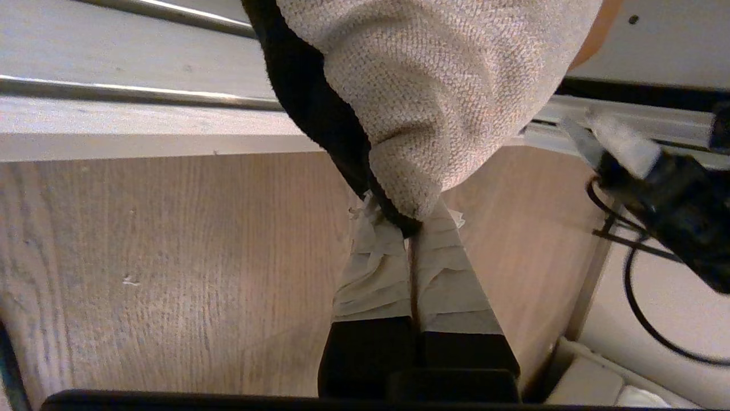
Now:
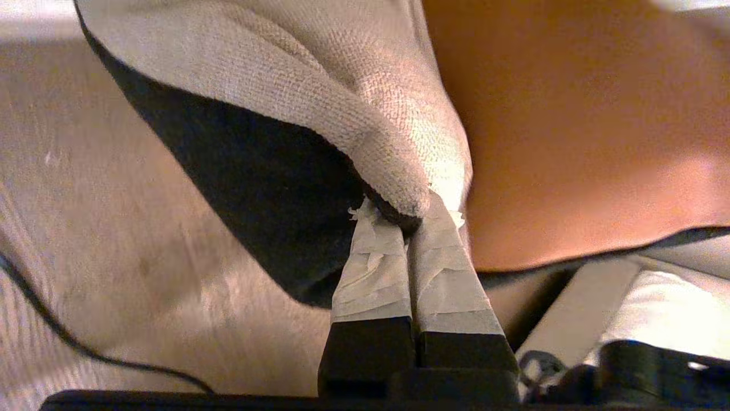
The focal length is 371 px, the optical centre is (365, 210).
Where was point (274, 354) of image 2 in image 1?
out of view
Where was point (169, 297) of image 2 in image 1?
out of view
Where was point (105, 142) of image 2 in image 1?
[196, 257]
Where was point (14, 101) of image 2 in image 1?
[113, 206]
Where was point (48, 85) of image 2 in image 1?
[156, 188]
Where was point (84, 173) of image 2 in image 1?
[161, 296]
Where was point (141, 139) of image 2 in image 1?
[233, 252]
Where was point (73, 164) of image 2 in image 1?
[154, 284]
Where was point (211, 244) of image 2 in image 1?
[269, 373]
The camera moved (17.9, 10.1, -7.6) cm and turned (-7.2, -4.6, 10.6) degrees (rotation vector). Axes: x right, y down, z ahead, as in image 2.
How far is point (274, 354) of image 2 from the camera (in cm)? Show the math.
In image 1: out of view, so can't triangulate
Estimated depth ≈ 65.8 cm
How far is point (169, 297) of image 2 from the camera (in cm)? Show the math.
In image 1: out of view, so can't triangulate
Estimated depth ≈ 50.1 cm
